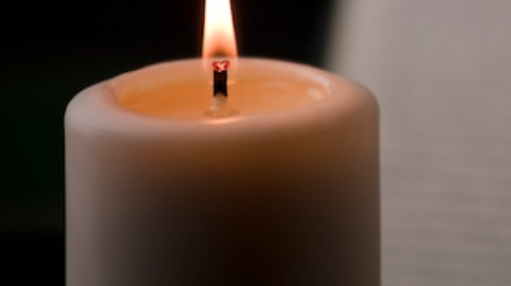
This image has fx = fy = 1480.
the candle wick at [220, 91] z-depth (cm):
34.4
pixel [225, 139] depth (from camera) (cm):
31.4
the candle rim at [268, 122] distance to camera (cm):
31.7
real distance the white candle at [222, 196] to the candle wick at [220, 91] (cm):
3.6
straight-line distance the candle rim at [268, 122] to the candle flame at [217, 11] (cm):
5.0
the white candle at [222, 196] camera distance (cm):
31.4
